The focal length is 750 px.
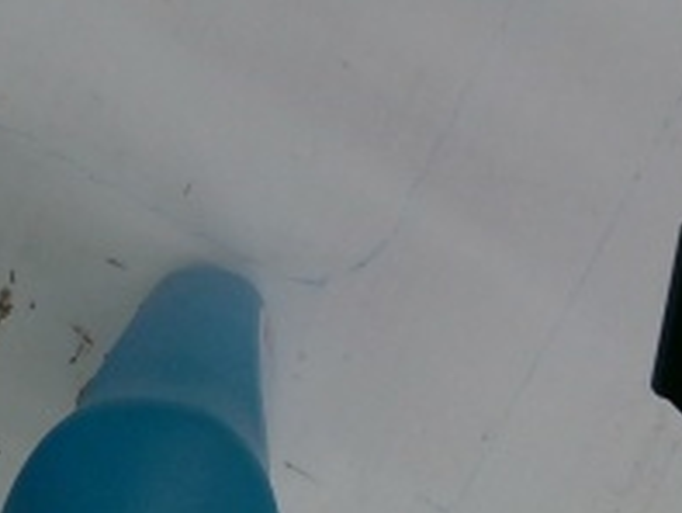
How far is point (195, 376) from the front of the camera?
16.1 centimetres

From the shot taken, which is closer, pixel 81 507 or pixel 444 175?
pixel 81 507

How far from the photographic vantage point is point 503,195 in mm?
291

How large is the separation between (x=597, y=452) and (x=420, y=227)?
11.1 centimetres

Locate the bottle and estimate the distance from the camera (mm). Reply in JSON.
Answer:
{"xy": [154, 487], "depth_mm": 122}

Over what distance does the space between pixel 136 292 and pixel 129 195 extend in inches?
1.46

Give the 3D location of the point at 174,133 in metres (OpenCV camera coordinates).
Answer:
(-0.063, -0.046, 0.275)

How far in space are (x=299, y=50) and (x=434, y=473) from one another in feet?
0.556

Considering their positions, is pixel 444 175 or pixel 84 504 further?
pixel 444 175

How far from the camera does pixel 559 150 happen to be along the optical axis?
291 millimetres

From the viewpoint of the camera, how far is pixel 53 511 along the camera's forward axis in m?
0.120

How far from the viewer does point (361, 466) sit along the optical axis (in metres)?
0.299

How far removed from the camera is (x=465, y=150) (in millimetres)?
287

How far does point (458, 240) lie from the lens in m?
0.291

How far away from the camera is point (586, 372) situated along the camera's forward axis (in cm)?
30.3

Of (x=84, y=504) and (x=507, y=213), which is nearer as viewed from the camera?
(x=84, y=504)

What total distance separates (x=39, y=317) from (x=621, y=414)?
0.741 feet

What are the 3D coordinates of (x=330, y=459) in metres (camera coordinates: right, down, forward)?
(-0.005, 0.078, 0.297)
